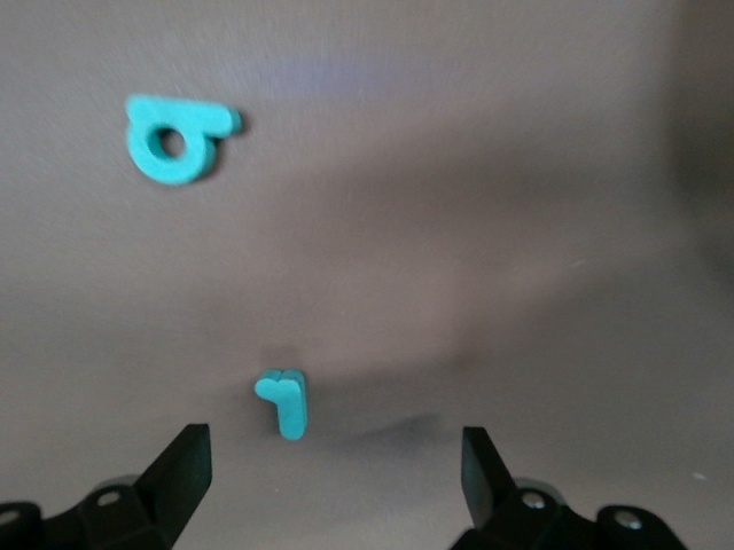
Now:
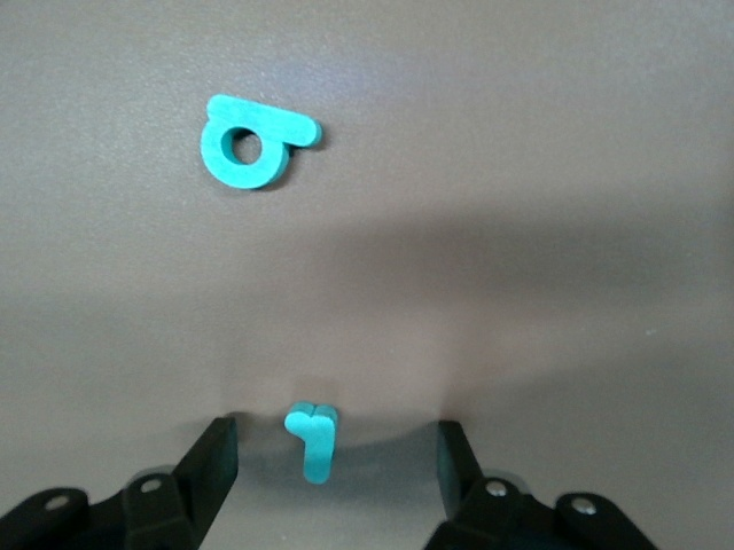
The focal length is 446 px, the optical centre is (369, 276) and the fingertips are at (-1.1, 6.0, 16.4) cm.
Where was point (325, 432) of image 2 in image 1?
[294, 395]
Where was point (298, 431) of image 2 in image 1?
[269, 396]
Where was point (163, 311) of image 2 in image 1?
[130, 305]
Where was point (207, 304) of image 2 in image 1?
[169, 293]
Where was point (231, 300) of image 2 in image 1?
[189, 287]
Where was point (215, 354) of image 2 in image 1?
[181, 338]
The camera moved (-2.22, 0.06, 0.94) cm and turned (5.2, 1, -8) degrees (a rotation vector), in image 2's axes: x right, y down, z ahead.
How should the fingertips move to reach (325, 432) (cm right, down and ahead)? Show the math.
Match in image 1: (294, 395)
Lens distortion: small
Corrected for the turn = (294, 395) rotated by (-5.2, -1, 8) degrees = (265, 427)
Shift in x = 265 - 325 = -60 px
Pixels from centre = 265 - 369 = -104 px
Depth = (focal length × move right - pixels from centre × move ahead) / shift = (446 × (-2.22) - (-104) × 0.94) / (-60) = (-990.12 - (-97.76)) / (-60) = -892.36 / (-60) = 14.9 cm
Right of the camera = (x - centre x) × depth / focal length = (325 - 369) × 14.9 / 446 = -1.5 cm
Down from the camera = (y - centre y) × depth / focal length = (432 - 276) × 14.9 / 446 = 5.2 cm
From the fingertips = (right, down, depth) - fingertips = (-1.5, 5.2, 14.9) - (-1.1, 6.0, 16.4) = (-0.4, -0.8, -1.5) cm
Between the fingers? yes
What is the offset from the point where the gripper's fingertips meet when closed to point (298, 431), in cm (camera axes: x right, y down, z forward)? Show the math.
Match in image 1: (269, 396)
Lens distortion: small
Corrected for the turn = (269, 396) rotated by (-5.2, -1, 8) degrees = (239, 425)
Shift in x = 239 - 298 = -59 px
Pixels from centre = 239 - 369 = -130 px
Depth = (focal length × move right - pixels from centre × move ahead) / shift = (446 × (-2.22) - (-130) × 0.94) / (-59) = (-990.12 - (-122.2)) / (-59) = -867.92 / (-59) = 14.7 cm
Right of the camera = (x - centre x) × depth / focal length = (298 - 369) × 14.7 / 446 = -2.3 cm
Down from the camera = (y - centre y) × depth / focal length = (431 - 276) × 14.7 / 446 = 5.1 cm
From the fingertips = (right, down, depth) - fingertips = (-2.3, 5.1, 14.7) - (-1.1, 6.0, 16.4) = (-1.2, -0.9, -1.7) cm
Between the fingers? maybe
